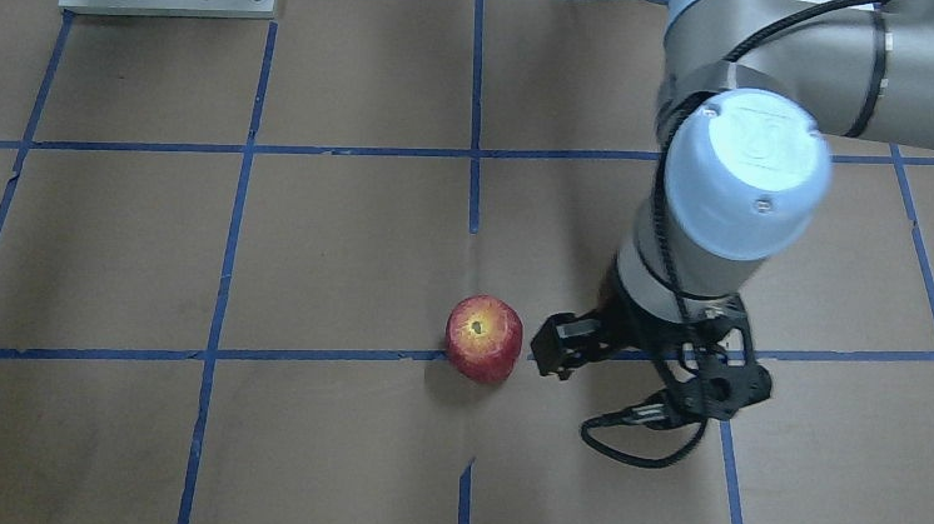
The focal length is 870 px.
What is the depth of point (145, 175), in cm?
93.9
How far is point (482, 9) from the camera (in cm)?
107.8
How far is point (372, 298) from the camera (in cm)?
87.6
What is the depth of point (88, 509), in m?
0.768
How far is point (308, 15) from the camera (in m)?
1.057
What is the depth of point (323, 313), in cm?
86.9
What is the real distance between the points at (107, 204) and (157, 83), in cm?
16.2
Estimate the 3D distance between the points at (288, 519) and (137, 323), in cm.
25.5
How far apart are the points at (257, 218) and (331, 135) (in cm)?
12.8
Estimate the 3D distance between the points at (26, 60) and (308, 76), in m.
0.323
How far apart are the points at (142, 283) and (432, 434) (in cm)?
33.4
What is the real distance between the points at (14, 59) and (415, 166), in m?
0.489
